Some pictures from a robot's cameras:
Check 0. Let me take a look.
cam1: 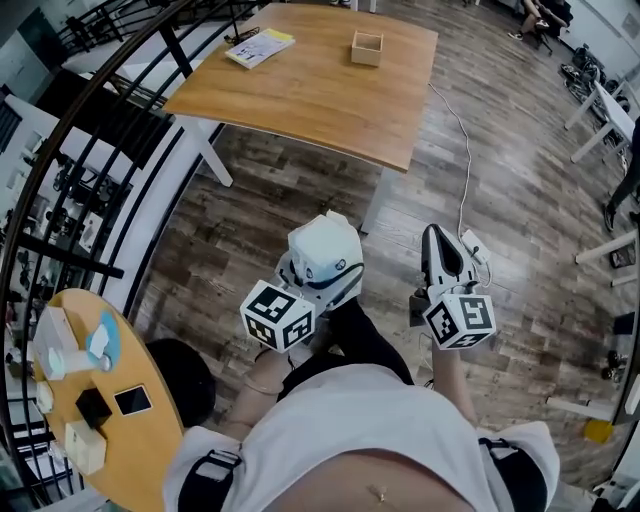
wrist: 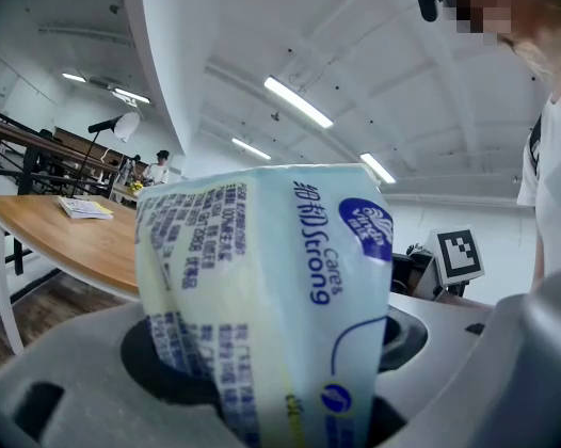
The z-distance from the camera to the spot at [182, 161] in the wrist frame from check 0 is 15.2 feet.
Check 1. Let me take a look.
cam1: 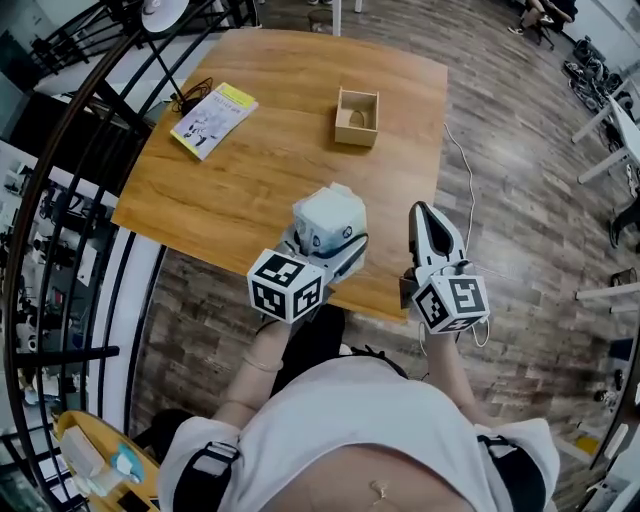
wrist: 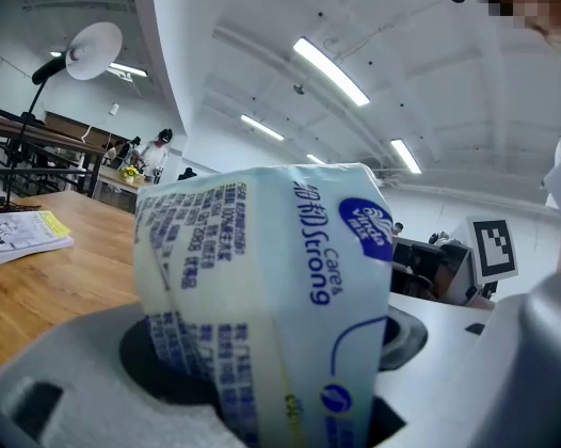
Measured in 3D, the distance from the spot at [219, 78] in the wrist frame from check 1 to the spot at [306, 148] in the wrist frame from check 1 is 10.6 feet.
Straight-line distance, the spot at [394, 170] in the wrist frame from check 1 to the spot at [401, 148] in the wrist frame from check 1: 6.0 feet.
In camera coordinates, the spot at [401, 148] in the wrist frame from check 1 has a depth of 7.8 feet.
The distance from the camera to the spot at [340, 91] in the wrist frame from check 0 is 7.6 feet.
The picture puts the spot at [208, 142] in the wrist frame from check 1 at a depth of 14.4 feet.
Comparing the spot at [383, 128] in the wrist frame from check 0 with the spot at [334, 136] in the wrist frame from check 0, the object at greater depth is the spot at [334, 136] in the wrist frame from check 0.
